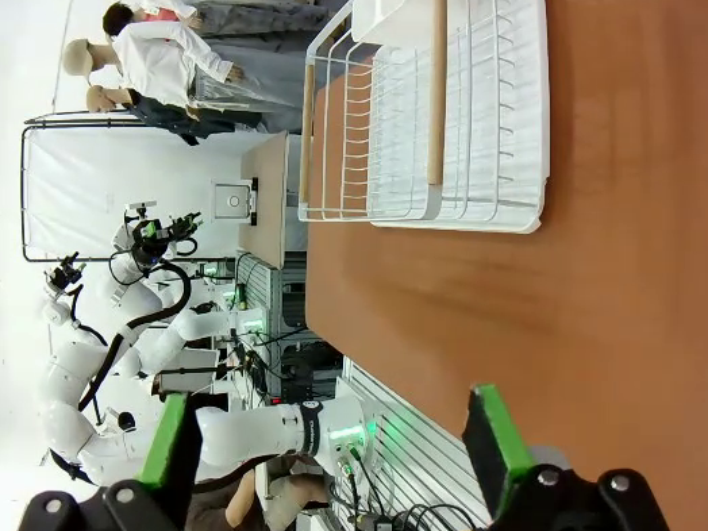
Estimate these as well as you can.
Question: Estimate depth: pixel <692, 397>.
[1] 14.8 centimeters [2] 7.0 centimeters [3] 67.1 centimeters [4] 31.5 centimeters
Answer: 4

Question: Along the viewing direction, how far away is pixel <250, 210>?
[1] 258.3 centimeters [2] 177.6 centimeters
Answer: 1

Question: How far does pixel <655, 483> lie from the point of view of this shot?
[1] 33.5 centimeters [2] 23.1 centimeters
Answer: 1

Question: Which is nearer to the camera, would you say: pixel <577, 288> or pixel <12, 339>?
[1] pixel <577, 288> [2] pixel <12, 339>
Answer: 1

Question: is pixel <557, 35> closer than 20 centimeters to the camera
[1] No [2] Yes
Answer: 1

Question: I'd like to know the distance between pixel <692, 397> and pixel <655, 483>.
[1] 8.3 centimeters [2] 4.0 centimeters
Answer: 1

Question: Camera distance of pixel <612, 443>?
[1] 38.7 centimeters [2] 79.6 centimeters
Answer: 1

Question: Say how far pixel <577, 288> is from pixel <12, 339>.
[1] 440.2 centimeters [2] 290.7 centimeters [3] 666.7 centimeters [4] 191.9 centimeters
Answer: 1

